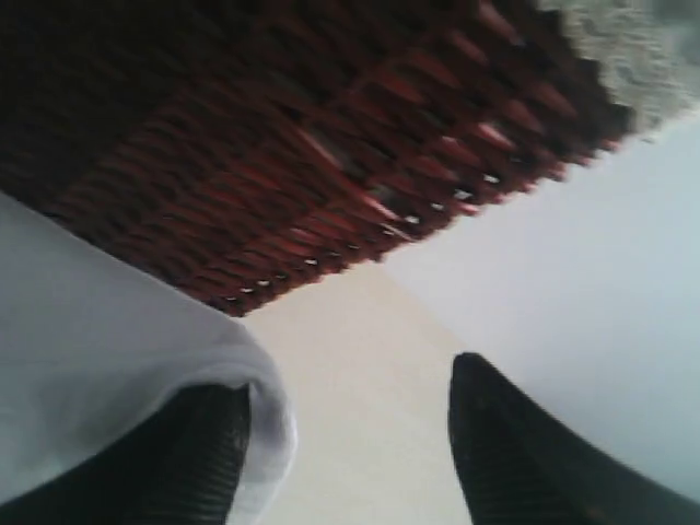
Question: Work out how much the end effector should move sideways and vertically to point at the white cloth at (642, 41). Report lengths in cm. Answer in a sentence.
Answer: Shift 10.4 cm right and 7.1 cm up.

